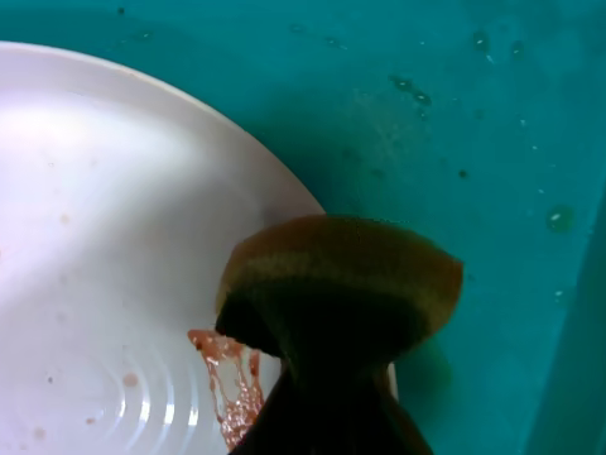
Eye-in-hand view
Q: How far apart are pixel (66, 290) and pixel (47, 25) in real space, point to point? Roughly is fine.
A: 70 mm.
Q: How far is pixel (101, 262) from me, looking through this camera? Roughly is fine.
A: 114 mm.
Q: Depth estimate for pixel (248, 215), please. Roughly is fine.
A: 113 mm.
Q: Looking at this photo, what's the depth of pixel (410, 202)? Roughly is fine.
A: 116 mm.
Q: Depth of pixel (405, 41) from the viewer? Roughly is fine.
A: 111 mm.
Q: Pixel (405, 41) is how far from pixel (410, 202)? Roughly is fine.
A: 45 mm.
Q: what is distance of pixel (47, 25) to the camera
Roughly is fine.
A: 110 mm.
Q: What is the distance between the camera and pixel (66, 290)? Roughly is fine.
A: 114 mm.
